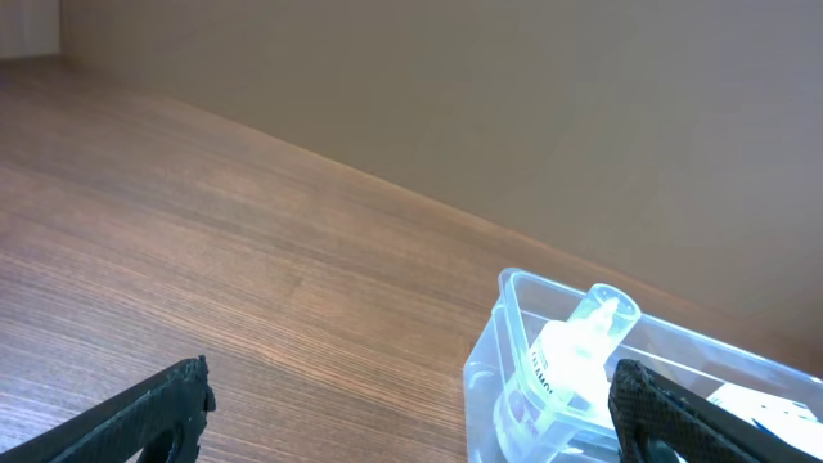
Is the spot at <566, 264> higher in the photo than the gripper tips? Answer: Yes.
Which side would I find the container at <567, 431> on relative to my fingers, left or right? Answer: Right!
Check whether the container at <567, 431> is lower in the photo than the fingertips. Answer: Yes.
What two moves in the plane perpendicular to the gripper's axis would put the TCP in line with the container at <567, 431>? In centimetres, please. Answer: Go 8.0 centimetres right and 11.4 centimetres down.
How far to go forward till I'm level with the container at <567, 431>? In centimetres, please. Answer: Around 7.6 centimetres forward.
